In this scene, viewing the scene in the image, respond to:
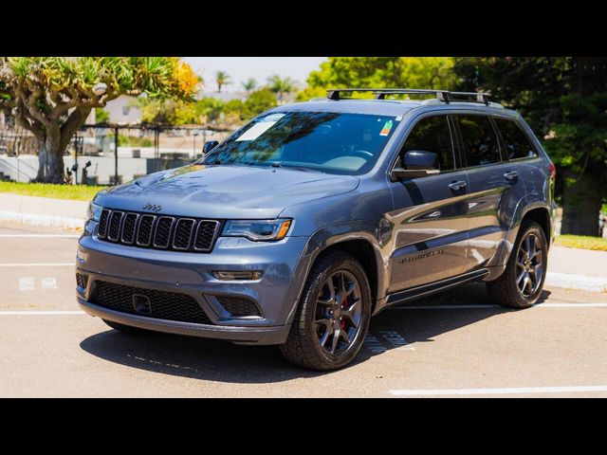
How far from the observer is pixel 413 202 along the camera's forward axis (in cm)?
704

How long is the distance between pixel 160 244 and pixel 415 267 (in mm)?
2130

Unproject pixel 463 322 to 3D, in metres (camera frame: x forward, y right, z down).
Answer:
(8.22, 1.41, 0.84)

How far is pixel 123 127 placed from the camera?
2967 cm

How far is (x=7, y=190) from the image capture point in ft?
67.7

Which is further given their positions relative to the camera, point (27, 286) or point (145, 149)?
point (145, 149)

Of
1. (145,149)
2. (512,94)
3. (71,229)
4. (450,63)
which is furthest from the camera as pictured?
(145,149)

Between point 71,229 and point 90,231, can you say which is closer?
point 90,231

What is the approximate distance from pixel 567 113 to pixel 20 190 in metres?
15.1

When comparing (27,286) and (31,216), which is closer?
(27,286)

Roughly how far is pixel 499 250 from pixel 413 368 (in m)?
2.16

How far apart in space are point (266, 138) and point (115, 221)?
170 centimetres

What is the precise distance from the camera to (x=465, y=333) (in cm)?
780

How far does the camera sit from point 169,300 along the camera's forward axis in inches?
234

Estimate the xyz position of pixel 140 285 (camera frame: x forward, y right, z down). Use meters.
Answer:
(5.95, -1.04, 0.37)

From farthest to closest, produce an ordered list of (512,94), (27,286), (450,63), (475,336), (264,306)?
(450,63) → (512,94) → (27,286) → (475,336) → (264,306)

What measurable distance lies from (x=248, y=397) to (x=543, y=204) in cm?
440

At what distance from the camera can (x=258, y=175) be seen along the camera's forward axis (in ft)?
21.6

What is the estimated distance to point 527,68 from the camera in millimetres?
29000

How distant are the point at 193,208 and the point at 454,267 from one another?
2.65 metres

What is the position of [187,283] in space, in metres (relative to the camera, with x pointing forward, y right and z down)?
(5.80, -0.72, 0.35)

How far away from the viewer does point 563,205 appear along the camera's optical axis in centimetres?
2880

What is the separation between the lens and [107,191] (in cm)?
661
